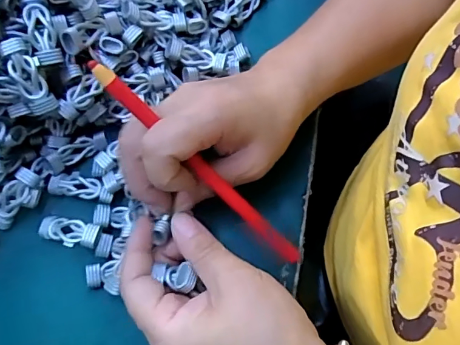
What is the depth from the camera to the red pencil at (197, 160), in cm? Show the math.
Edge pixels: (88, 61), (297, 262)
True size across the line of sight: about 16.8 cm
Size in pixels = sqrt((297 - 88)^2 + (262 - 61)^2) = 290 px
Focal length: about 440 px
Depth = focal length * true size / size in pixels = 440 * 16.8 / 290 = 25.5 cm
